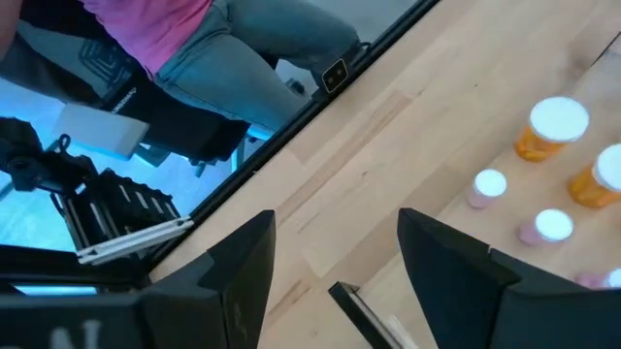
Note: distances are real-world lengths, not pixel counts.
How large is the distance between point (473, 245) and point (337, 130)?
16.26 inches

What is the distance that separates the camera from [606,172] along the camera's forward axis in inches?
10.41

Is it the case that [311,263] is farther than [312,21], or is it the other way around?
[312,21]

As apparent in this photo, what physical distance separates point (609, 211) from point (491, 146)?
13.6cm

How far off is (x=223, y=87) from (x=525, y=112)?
67.2 centimetres

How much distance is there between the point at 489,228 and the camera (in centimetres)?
33.4

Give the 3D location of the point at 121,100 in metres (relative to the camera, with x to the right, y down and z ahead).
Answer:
(-0.585, -0.230, 0.976)

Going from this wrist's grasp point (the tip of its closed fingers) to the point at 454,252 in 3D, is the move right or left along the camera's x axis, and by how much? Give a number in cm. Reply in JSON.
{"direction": "right", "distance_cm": 2.4}

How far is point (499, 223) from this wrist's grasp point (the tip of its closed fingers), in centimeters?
29.6

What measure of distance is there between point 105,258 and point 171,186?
117.0 cm

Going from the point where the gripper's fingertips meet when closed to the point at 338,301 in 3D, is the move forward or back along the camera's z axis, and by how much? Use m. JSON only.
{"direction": "forward", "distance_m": 0.115}

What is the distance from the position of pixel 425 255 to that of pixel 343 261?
0.335m

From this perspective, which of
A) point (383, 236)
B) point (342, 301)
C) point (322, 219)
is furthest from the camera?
point (322, 219)

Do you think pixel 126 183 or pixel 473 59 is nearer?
pixel 473 59

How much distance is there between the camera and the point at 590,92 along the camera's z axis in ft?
1.157

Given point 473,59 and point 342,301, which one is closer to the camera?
point 342,301

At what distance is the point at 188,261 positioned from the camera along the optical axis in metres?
0.481

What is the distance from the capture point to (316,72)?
464mm

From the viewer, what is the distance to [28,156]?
0.505 m

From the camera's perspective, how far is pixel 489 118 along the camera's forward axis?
419 millimetres

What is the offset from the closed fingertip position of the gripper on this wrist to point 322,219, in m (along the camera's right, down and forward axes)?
(0.008, 0.044, 0.329)

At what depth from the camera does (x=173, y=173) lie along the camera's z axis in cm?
156.2

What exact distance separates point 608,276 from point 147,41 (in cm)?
94.3

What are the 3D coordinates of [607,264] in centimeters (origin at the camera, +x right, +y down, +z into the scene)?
(28.2, 8.5, 29.5)

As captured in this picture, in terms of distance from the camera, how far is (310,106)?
50.9cm

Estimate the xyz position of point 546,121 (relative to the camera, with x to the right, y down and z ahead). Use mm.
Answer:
(223, -49, 293)

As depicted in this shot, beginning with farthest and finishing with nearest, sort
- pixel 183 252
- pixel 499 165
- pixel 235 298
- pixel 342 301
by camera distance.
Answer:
pixel 183 252 → pixel 499 165 → pixel 342 301 → pixel 235 298
